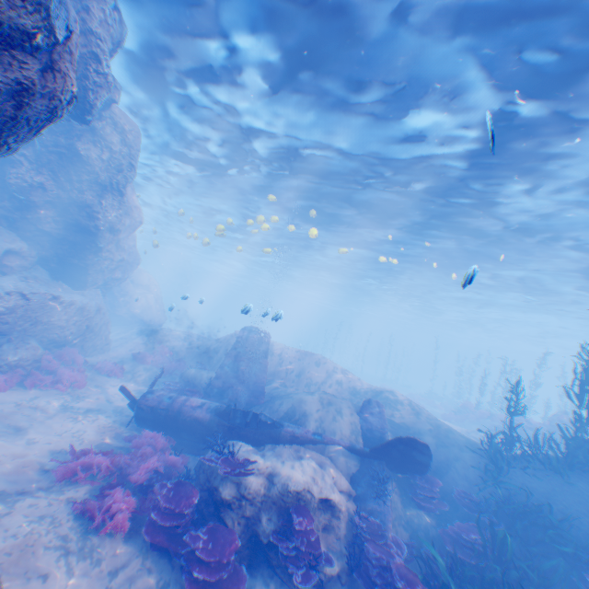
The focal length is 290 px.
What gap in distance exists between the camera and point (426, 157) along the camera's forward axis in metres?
12.4

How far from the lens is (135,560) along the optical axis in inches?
249

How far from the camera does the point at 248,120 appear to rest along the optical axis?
12.9 meters

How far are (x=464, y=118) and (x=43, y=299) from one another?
18.0m

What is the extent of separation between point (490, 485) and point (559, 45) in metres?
13.1

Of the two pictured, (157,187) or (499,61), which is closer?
(499,61)

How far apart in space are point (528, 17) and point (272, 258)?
1302 inches

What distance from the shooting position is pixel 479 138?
10.6 metres

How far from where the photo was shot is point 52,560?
5.58 meters

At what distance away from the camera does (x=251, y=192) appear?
20.3m

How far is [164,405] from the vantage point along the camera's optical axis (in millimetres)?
10969

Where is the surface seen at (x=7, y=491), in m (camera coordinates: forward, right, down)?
(6.56, -6.38, 4.40)

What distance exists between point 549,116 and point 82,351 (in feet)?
73.6

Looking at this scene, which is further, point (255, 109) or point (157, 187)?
point (157, 187)

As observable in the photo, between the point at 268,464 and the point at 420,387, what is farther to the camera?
the point at 420,387

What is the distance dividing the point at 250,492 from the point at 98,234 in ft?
47.4

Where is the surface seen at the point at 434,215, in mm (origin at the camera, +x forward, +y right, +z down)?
(16953, 8079, -4530)

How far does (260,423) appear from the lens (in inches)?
441

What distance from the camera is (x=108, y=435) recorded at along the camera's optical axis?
1021cm

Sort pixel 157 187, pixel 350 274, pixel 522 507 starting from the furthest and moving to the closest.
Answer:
pixel 350 274 → pixel 157 187 → pixel 522 507

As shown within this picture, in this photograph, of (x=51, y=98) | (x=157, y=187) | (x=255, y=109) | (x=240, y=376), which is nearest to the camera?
(x=51, y=98)

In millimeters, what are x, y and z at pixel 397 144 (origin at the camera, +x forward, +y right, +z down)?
(12070, 4206, -6129)

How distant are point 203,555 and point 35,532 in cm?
336
